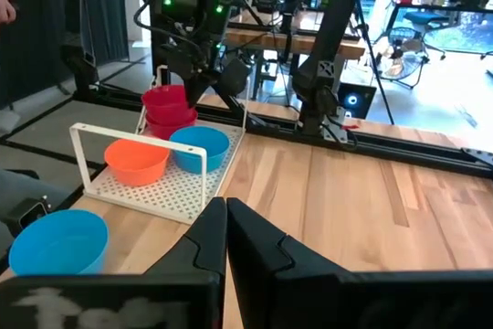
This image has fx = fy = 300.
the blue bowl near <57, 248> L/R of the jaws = left
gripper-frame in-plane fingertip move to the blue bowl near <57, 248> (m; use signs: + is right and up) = -0.22, -0.20
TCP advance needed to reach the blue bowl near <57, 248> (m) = 0.25
